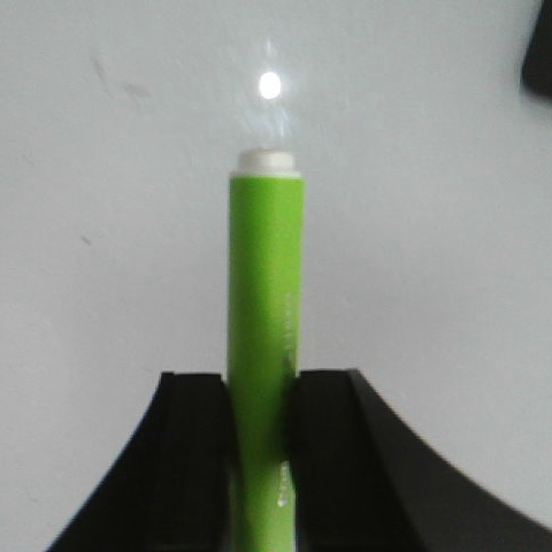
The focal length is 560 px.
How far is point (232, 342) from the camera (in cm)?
10.8
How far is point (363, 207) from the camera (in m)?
0.230
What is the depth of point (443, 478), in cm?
8.0
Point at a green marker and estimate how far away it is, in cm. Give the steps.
Pixel: (267, 189)
Endpoints: (228, 350), (297, 351)
Apparent size = sqrt((297 - 228)^2 + (351 - 350)^2) = 69 px
True size ≈ 1.3 cm
Depth = focal length * true size / apparent size = 560 * 1.3 / 69 = 10.6 cm
